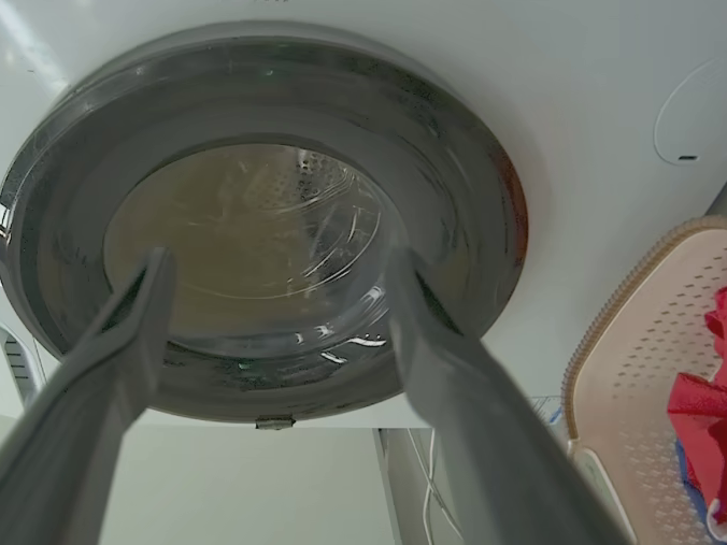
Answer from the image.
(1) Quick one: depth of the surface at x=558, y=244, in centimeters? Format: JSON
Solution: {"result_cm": 58.7}
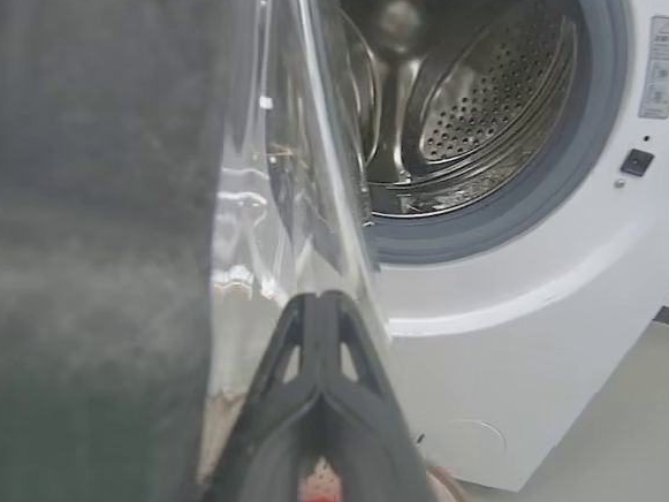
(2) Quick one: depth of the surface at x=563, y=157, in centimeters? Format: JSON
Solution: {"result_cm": 51.7}
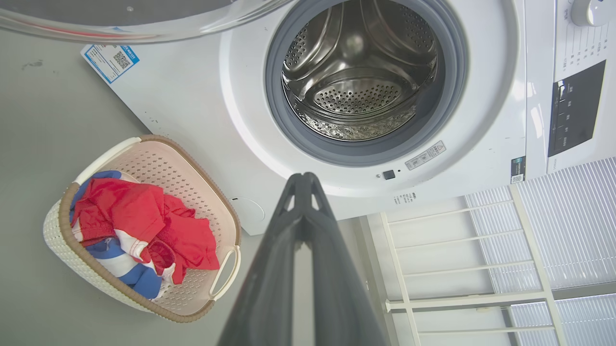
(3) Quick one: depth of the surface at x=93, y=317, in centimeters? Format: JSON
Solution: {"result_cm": 38.3}
